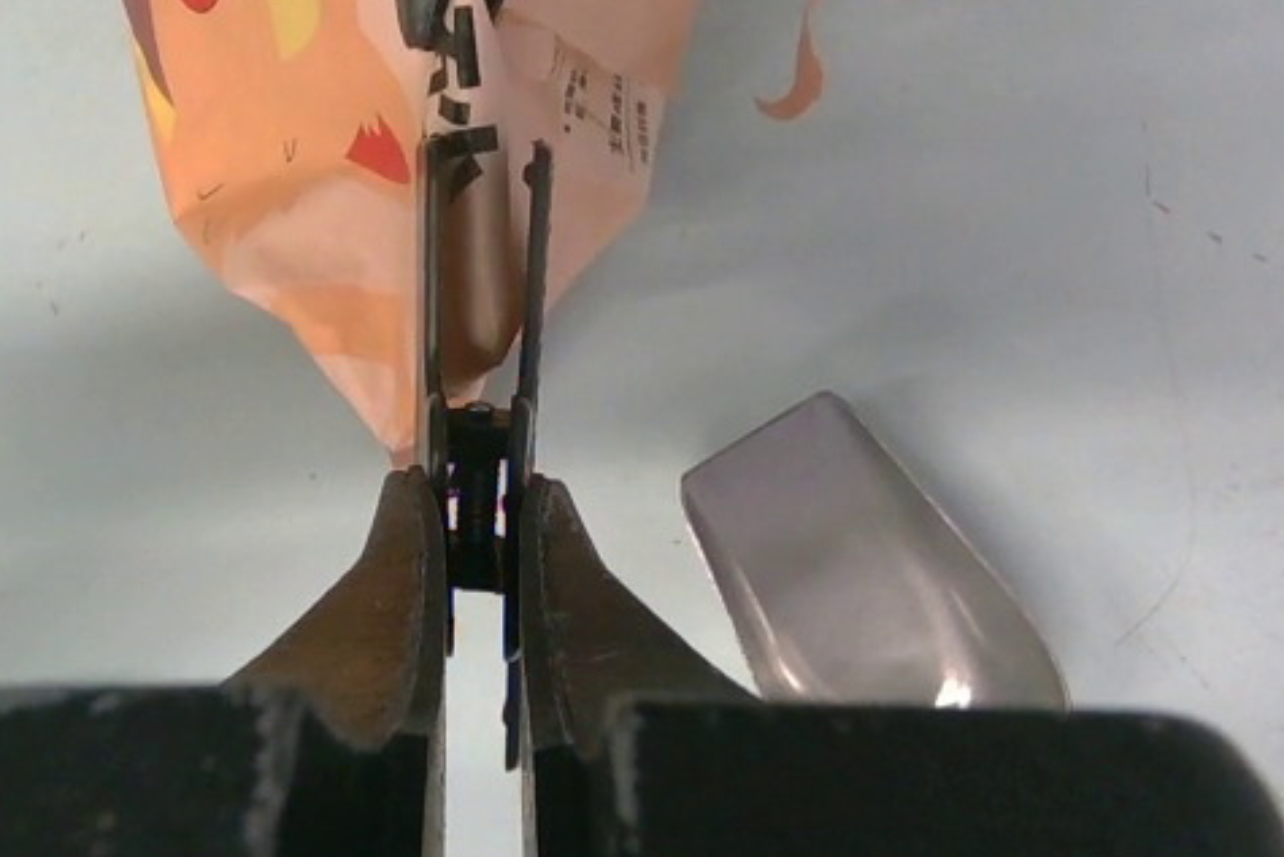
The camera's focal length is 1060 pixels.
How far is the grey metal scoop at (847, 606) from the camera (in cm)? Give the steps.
Actual span ≈ 7.3 cm
Edge pixels: (751, 664), (962, 538)
Span in the image = √((962 − 751)² + (664 − 538)²) = 246 px
Distance = focal length × actual span / span in the image = 1060 × 7.3 / 246 = 31.5 cm
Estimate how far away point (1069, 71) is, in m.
0.313
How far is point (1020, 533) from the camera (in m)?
0.335
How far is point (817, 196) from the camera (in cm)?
32.1
